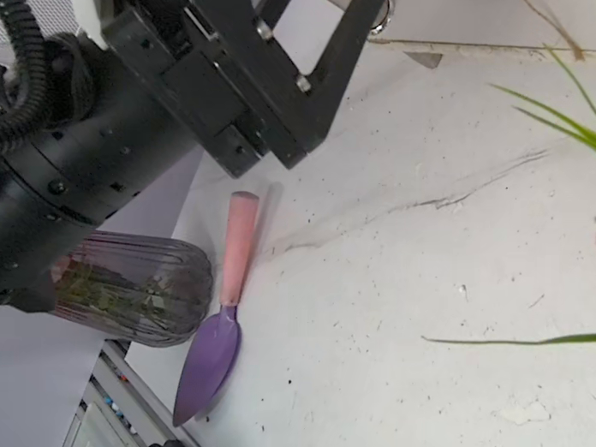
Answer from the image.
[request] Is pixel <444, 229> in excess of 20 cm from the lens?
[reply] yes
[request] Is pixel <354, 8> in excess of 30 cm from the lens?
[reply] no
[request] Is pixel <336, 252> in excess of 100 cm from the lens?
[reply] no
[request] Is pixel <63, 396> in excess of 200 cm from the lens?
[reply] no
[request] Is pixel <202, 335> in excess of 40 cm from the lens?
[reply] yes
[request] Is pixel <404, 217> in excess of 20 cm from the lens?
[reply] yes
